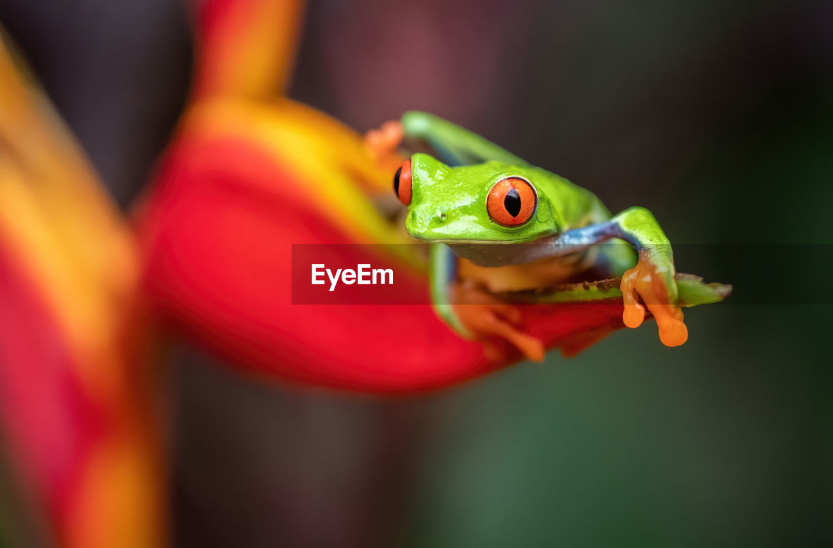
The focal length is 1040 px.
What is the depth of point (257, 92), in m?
0.186
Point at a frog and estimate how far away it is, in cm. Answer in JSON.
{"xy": [520, 233], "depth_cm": 12.6}
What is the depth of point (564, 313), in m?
0.121
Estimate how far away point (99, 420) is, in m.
0.183
